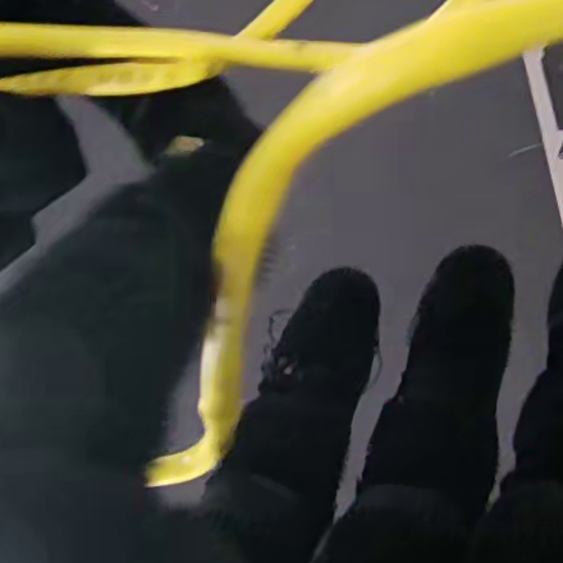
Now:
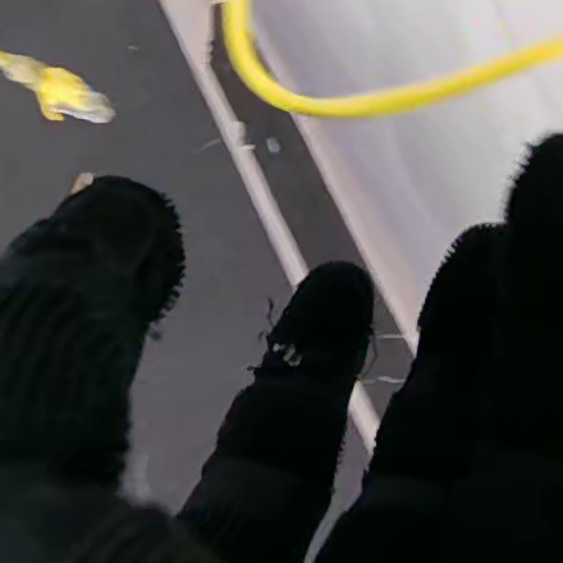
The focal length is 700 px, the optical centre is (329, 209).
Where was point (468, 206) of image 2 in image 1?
out of view
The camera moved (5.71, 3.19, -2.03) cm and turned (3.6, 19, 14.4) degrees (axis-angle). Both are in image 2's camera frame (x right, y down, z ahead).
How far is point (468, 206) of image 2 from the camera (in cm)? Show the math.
Match in image 1: out of view, so can't triangulate
Depth ≈ 31.4 cm
